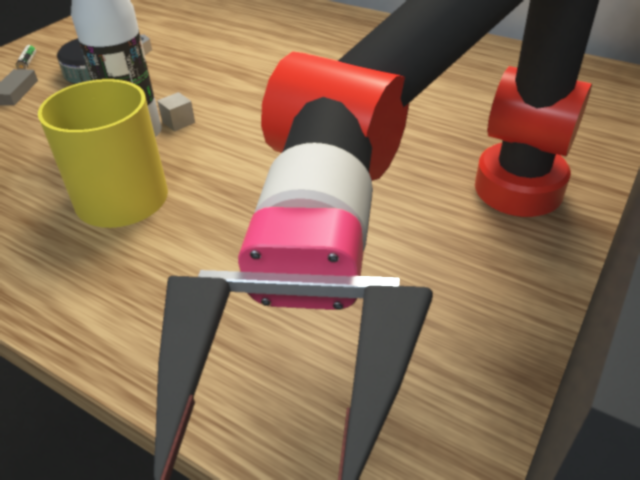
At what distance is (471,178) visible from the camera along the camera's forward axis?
1.966ft

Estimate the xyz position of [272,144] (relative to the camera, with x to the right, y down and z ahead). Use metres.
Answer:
(-0.029, -0.059, 0.366)

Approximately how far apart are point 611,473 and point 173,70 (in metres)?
0.749

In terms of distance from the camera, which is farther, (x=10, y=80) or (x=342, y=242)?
(x=10, y=80)

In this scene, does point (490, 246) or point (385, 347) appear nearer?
point (385, 347)

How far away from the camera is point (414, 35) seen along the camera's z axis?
1.139ft

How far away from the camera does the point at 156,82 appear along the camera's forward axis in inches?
30.15

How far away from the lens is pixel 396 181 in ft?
1.963

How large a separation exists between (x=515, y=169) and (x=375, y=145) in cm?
24.6

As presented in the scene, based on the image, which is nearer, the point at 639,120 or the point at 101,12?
the point at 101,12

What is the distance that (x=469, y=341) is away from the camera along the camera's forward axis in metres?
0.448

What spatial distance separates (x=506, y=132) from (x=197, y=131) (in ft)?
1.128

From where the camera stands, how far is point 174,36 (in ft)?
2.854

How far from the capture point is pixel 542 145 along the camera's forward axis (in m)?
0.508

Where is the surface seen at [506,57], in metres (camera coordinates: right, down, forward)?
(0.251, -0.246, 0.796)

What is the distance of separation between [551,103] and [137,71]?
0.405 m

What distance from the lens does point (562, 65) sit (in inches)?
18.04
